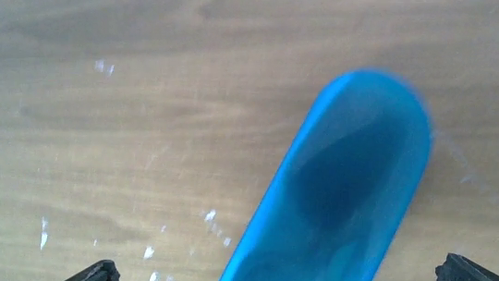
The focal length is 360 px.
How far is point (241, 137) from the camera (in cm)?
20.8
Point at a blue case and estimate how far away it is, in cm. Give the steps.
Location: (298, 274)
Edges: (258, 207), (377, 269)
Span in pixels = sqrt((377 - 258)^2 + (269 - 207)^2) = 134 px
Real span ≈ 5.6 cm
Distance from the camera = focal length * real span / span in pixels = 360 * 5.6 / 134 = 15.0 cm
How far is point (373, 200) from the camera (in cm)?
14.3
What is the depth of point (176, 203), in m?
0.212
